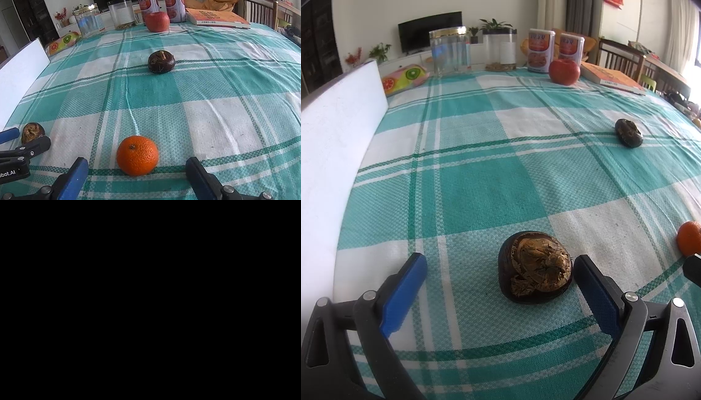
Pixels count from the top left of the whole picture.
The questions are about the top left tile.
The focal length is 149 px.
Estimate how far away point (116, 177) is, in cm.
12.5
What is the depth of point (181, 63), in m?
0.23
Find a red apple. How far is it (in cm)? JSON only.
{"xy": [157, 21], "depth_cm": 32.9}
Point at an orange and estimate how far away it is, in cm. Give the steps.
Position in the image: (137, 155)
Edges: (116, 155), (159, 155)
Span in the image = 159 − 116 = 43 px
Actual span ≈ 3.5 cm
Depth = focal length × actual span ÷ span in the image = 149 × 3.5 ÷ 43 = 12.1 cm
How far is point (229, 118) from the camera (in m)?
0.14
